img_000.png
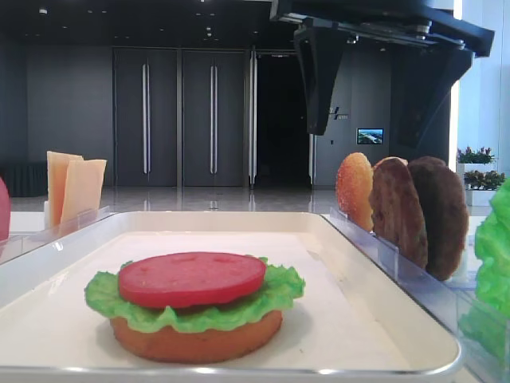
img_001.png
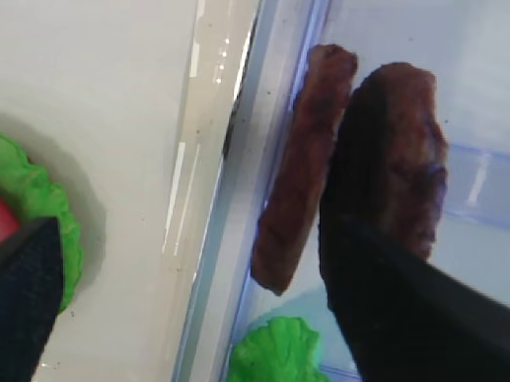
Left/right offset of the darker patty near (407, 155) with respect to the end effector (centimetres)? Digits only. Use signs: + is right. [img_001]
5.8

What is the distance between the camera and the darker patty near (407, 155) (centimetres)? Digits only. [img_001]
13.1

